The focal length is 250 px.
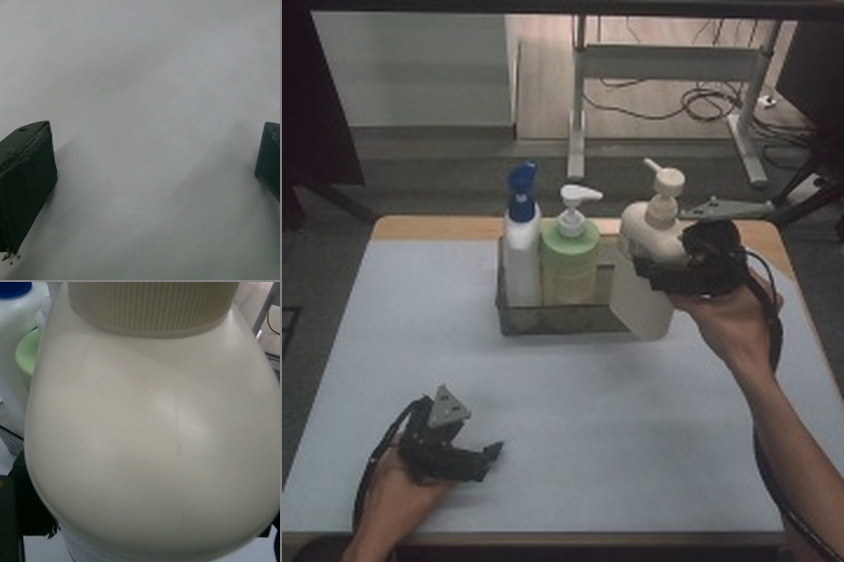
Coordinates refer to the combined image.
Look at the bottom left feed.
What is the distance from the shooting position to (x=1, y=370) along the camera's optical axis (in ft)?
0.678

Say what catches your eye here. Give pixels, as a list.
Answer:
- cream pump bottle [158, 434]

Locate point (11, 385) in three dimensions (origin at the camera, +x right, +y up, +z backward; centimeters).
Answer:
(-11.9, 3.4, -22.2)

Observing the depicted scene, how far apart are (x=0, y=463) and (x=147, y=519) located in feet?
1.079

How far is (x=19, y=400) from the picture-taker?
24.2cm

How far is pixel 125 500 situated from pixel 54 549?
0.258 meters

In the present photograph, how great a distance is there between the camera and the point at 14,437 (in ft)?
0.891

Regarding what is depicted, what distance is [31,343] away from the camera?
184mm

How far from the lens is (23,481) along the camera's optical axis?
80 millimetres

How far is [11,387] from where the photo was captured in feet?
0.739

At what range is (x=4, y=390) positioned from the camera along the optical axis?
0.231 m

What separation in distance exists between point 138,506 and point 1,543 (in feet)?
0.105

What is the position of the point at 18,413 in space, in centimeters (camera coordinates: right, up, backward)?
(-13.0, 0.9, -25.7)

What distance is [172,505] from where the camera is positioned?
5.8cm

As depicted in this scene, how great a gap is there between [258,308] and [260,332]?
268mm
